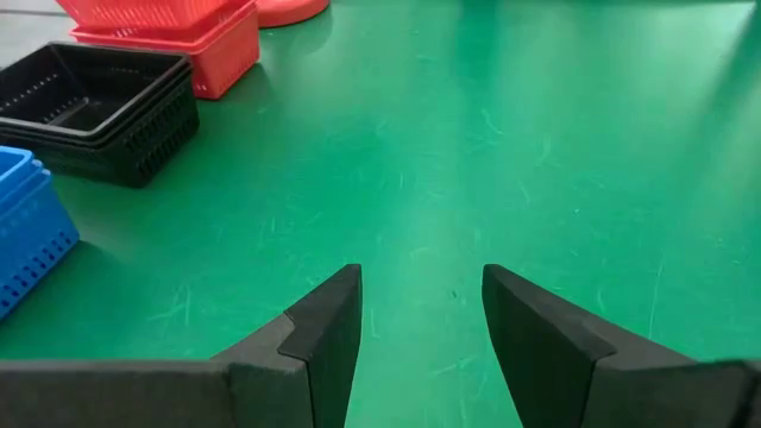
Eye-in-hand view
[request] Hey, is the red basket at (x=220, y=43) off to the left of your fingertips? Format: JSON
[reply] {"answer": true}
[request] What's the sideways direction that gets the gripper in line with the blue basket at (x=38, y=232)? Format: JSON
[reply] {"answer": "left"}
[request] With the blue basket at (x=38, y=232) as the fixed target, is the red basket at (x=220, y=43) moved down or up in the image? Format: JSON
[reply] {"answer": "down"}
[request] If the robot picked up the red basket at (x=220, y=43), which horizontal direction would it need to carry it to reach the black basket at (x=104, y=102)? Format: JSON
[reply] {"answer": "left"}
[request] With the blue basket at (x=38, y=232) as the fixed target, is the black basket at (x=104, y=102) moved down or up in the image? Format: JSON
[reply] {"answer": "down"}
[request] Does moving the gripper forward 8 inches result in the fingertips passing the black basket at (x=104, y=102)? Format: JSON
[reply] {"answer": false}
